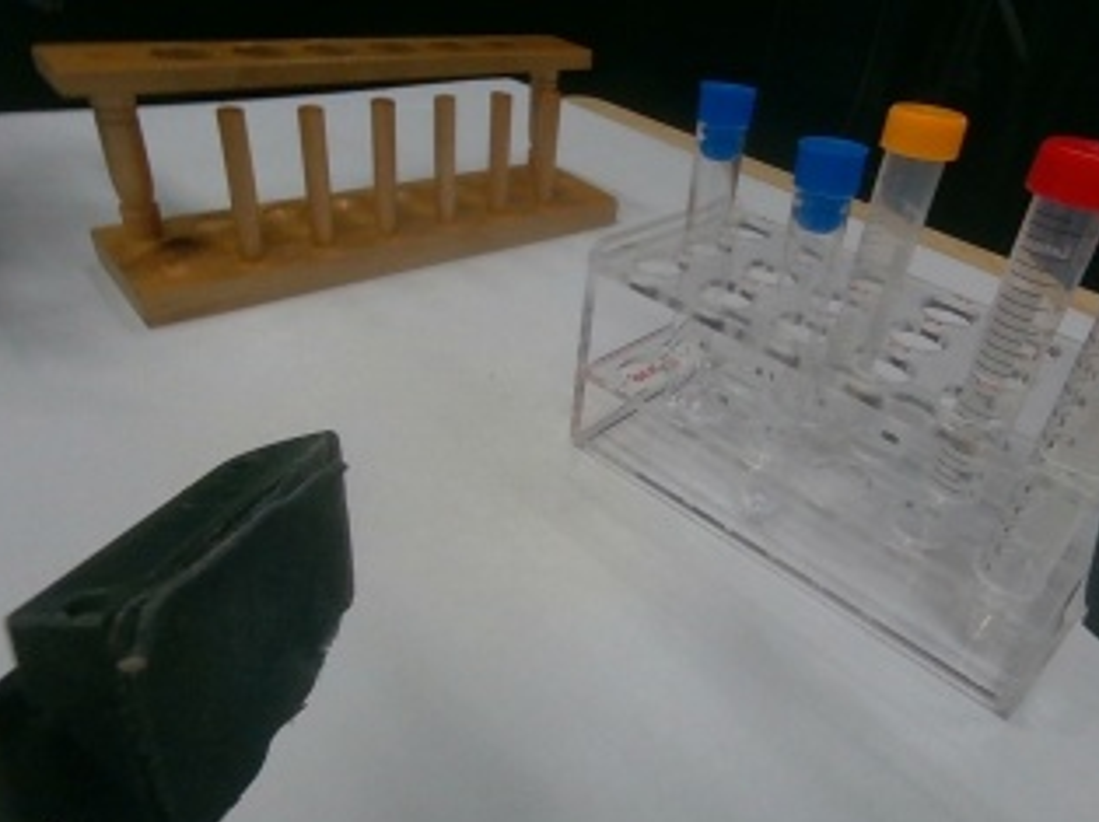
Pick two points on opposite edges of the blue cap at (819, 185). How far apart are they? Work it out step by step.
True size ≈ 1.5 cm
Edge pixels: (796, 185), (859, 185)
Apparent size = 859 - 796 = 63 px
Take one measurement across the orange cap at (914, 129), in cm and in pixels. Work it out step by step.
True size ≈ 2.0 cm
Edge pixels: (885, 122), (960, 141)
Apparent size = √((960 - 885)² + (141 - 122)²) = 77 px
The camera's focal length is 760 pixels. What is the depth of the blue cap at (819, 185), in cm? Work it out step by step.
Depth = focal length × true size / apparent size = 760 × 1.5 / 63 = 18.1 cm
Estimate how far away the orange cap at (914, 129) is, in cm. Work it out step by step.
Depth = focal length × true size / apparent size = 760 × 2.0 / 77 = 19.7 cm
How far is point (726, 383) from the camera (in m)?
0.21
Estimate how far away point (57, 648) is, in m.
0.05
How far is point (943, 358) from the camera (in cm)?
20.3
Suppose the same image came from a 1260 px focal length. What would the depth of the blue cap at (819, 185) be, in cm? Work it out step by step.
Depth = focal length × true size / apparent size = 1260 × 1.5 / 63 = 30.0 cm
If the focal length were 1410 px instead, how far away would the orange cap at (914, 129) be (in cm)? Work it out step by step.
Depth = focal length × true size / apparent size = 1410 × 2.0 / 77 = 36.6 cm
